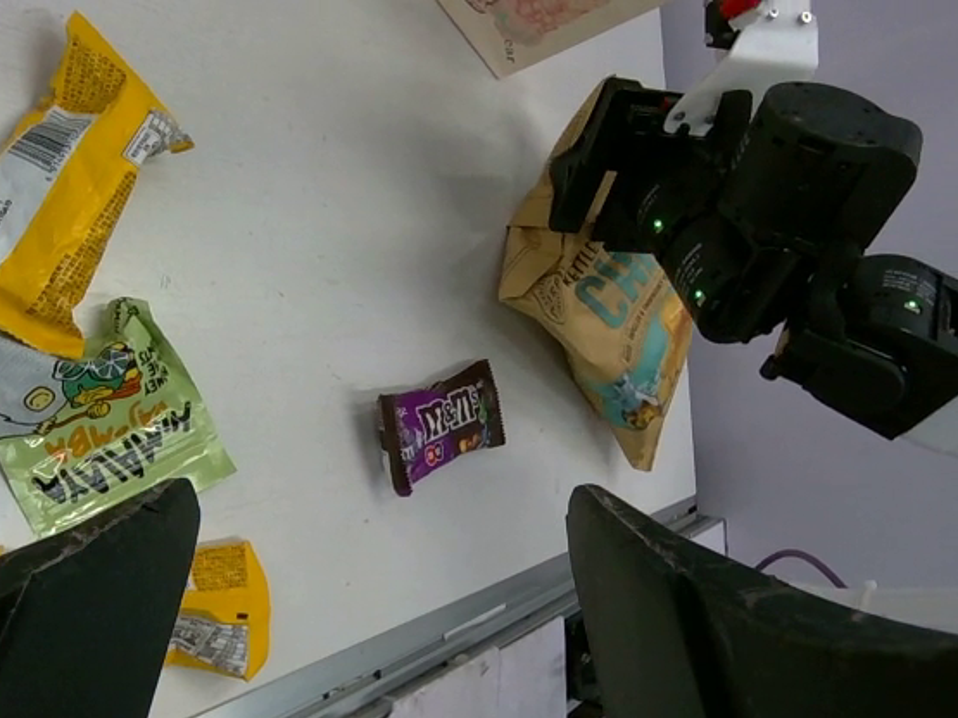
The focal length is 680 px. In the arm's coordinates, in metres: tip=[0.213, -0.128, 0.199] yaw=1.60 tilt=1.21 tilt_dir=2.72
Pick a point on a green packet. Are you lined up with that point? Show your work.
Green packet: at (107, 423)
Spot straight below the gripper: (50, 497)
Offset right in the image ~ 0.019 m
Offset up in the image ~ 0.030 m
Image right, in the arm's axes = (cos(yaw), sin(yaw)) = (cos(1.60), sin(1.60)) = (-0.029, 1.000)
Image up, in the arm's axes = (-sin(yaw), cos(yaw)) = (-1.000, -0.029)
Move = offset right * image right + offset up * image up = 0.019 * (-0.029, 1.000) + 0.030 * (-1.000, -0.029) = (-0.031, 0.018) m
New position = tip + move = (0.213, -0.128) + (-0.031, 0.018) = (0.182, -0.110) m
Length of the move = sqrt((-0.031)**2 + 0.018**2) = 0.036 m
Lined up (within 0.02 m)? 0.036 >= 0.02, so no
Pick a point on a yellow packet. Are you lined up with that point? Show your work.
Yellow packet: at (11, 258)
Spot straight below the gripper: (50, 497)
Offset right in the image ~ -0.026 m
Offset up in the image ~ 0.087 m
Image right, in the arm's axes = (cos(yaw), sin(yaw)) = (cos(1.60), sin(1.60)) = (-0.029, 1.000)
Image up, in the arm's axes = (-sin(yaw), cos(yaw)) = (-1.000, -0.029)
Move = offset right * image right + offset up * image up = -0.026 * (-0.029, 1.000) + 0.087 * (-1.000, -0.029) = (-0.086, -0.029) m
New position = tip + move = (0.213, -0.128) + (-0.086, -0.029) = (0.127, -0.157) m
Length of the move = sqrt((-0.086)**2 + (-0.029)**2) = 0.091 m
Lined up (within 0.02 m)? 0.091 >= 0.02, so no
